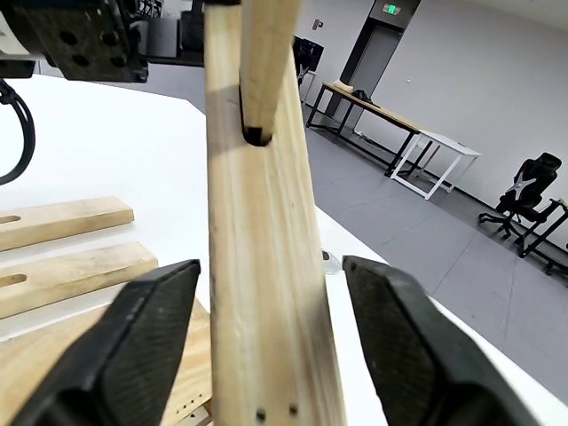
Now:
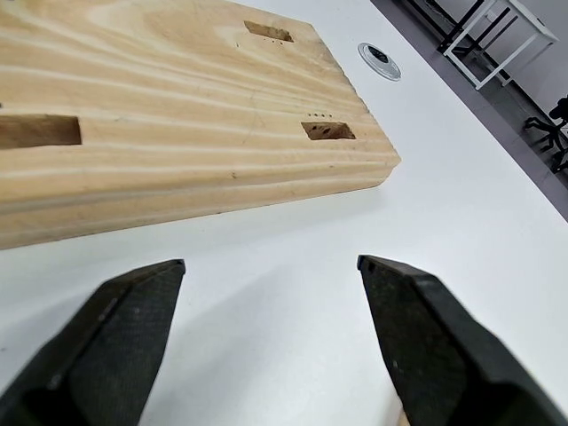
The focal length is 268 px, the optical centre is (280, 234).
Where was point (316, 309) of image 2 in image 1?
out of view
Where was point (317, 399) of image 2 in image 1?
out of view
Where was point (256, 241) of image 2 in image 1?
out of view
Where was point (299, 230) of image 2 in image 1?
out of view
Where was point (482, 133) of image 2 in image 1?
hidden
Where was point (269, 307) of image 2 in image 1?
out of view
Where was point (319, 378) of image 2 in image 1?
out of view
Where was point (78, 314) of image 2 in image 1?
on the gripper
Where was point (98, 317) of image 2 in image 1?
on the gripper
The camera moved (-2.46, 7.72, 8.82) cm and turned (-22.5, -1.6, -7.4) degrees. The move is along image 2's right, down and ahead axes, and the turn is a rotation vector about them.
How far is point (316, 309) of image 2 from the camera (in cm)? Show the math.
Same point in image 1: out of view, so can't triangulate
Depth ≈ 14.4 cm
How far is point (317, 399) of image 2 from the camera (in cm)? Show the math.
Same point in image 1: out of view, so can't triangulate
Depth ≈ 12.4 cm
